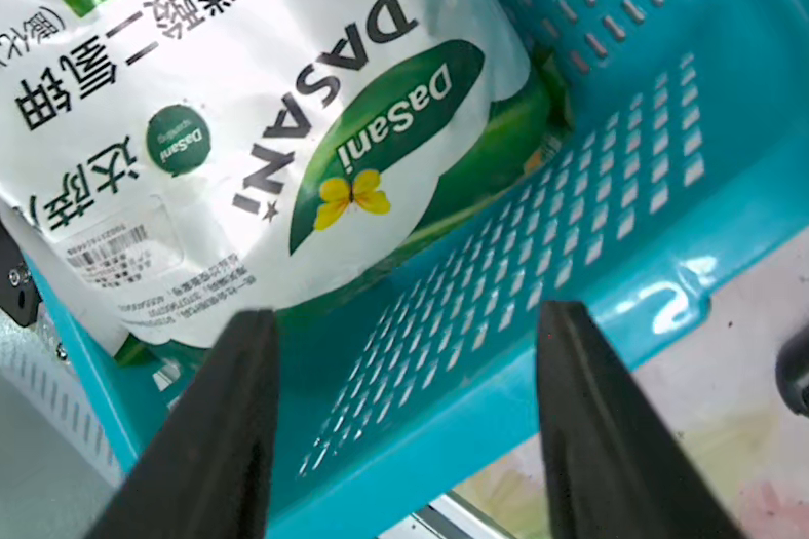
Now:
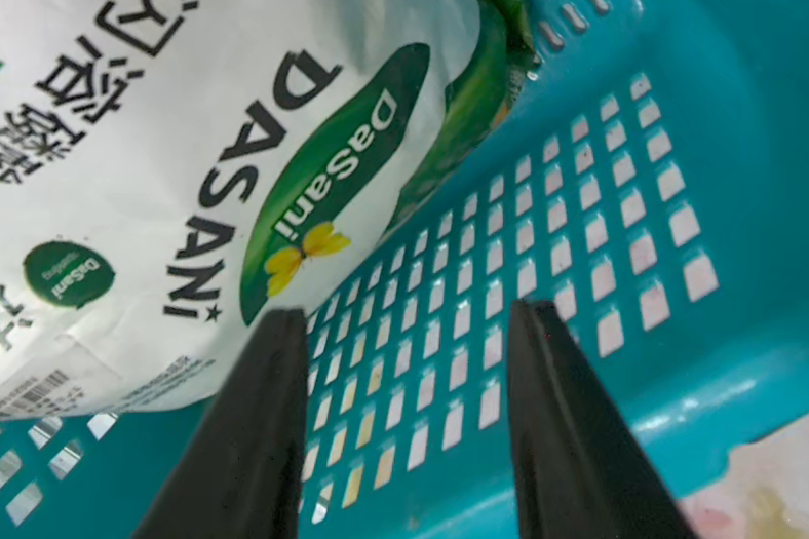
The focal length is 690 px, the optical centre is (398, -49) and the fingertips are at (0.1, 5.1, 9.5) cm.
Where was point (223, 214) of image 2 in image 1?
[307, 105]
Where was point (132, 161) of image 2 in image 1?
[262, 34]
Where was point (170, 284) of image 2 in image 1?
[248, 167]
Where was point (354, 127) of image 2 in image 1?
[415, 84]
